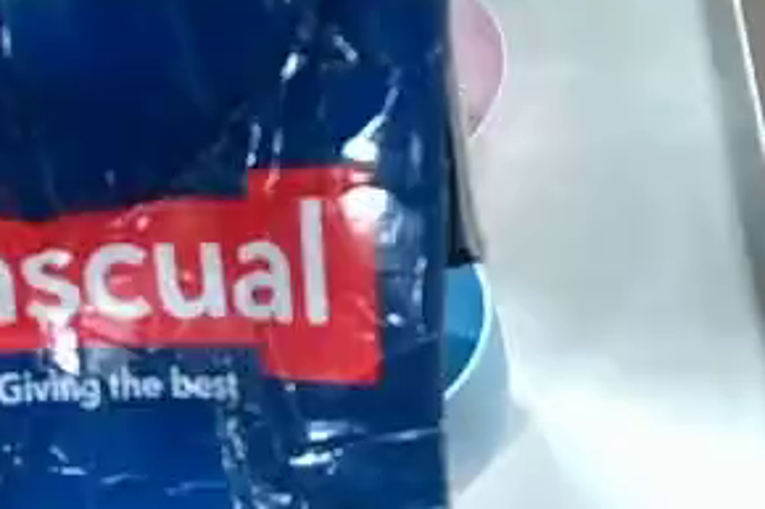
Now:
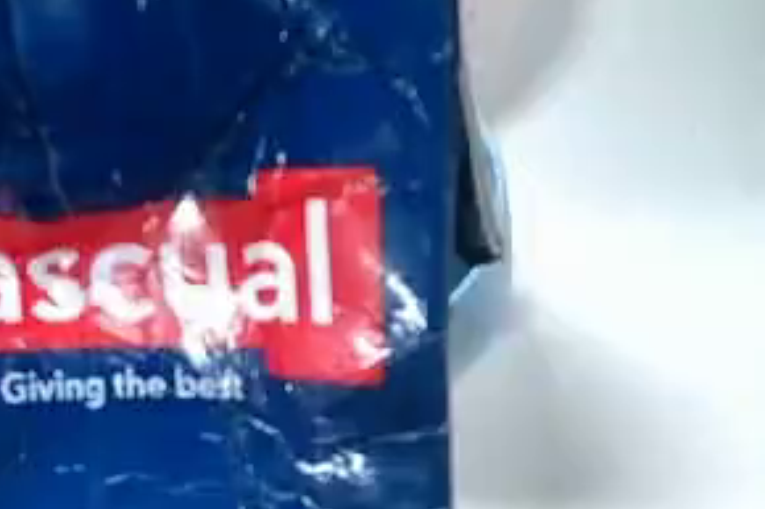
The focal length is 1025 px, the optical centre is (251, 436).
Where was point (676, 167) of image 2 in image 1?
[646, 298]
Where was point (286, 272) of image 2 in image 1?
moved
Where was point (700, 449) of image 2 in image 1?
out of view
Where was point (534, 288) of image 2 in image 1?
[521, 402]
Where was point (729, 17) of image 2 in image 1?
[683, 177]
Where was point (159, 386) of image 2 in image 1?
moved
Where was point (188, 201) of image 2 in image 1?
moved
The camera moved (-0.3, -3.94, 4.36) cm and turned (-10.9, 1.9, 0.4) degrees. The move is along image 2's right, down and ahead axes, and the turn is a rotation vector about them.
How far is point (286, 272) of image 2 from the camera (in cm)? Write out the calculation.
Match in image 1: it moved, so can't triangulate
Depth by eye: about 9.3 cm
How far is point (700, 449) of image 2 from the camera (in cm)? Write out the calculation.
Match in image 1: out of view, so can't triangulate
Depth by eye: about 33.4 cm
